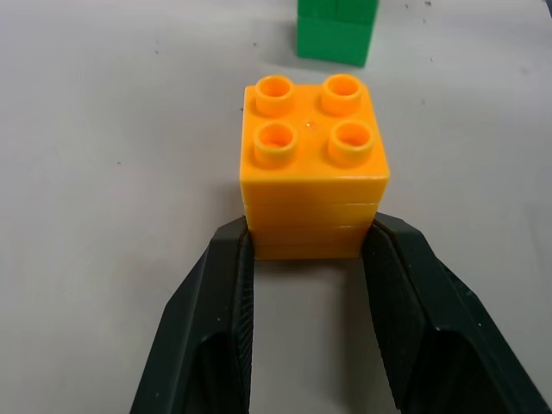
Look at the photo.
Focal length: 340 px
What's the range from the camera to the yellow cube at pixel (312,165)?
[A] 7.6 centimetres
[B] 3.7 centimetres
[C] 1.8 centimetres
A
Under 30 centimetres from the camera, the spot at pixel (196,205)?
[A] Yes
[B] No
A
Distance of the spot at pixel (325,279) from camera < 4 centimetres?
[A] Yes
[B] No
B
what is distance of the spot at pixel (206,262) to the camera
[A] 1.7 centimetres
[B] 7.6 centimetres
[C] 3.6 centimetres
B
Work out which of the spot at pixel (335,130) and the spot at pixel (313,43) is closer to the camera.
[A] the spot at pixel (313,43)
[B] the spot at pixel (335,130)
B
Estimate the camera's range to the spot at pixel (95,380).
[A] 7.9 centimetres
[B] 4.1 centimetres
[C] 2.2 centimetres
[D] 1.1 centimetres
A
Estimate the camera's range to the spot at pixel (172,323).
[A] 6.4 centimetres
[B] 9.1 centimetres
A
